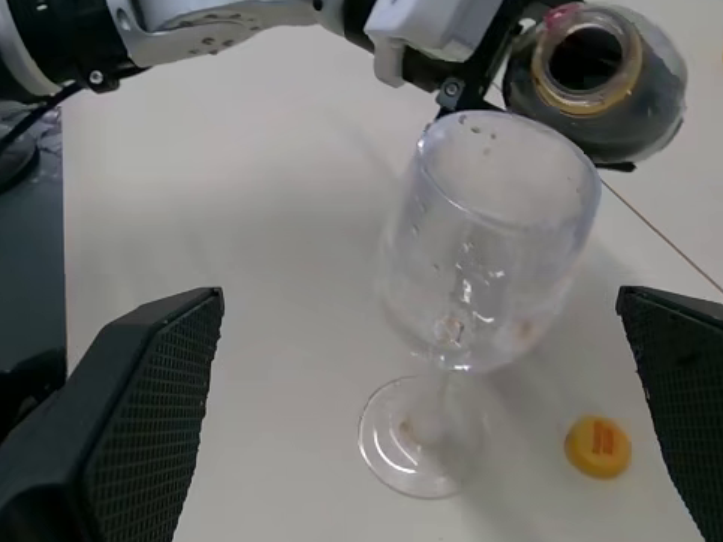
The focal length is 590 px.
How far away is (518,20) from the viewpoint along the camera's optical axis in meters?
0.225

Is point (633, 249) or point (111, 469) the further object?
point (633, 249)

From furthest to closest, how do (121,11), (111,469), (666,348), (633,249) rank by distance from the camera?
(633,249) → (121,11) → (666,348) → (111,469)

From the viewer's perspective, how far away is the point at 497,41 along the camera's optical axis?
8.96 inches

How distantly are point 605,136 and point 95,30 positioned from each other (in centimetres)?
22.5

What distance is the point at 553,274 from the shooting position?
0.189 metres

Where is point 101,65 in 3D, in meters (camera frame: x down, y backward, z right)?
(-0.099, -0.277, -0.125)

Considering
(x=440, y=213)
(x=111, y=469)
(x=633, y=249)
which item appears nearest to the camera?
(x=111, y=469)

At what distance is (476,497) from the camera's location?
281 millimetres

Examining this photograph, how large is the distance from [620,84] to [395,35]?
80 mm

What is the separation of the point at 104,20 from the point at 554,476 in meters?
0.302

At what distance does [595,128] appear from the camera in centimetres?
20.1

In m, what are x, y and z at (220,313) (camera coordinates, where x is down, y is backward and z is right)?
(0.007, -0.101, -0.024)

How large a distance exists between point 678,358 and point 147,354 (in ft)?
0.241

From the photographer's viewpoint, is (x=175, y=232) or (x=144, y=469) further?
(x=175, y=232)

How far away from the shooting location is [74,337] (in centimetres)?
34.1

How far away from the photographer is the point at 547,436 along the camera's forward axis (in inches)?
11.92

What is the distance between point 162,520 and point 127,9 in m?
0.250

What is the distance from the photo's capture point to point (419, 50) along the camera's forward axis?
0.227 metres

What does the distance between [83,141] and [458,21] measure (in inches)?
15.22

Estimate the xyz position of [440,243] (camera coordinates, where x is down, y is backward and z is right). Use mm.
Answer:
(-9, -187, 25)

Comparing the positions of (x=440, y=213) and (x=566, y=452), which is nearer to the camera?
(x=440, y=213)

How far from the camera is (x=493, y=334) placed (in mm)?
201
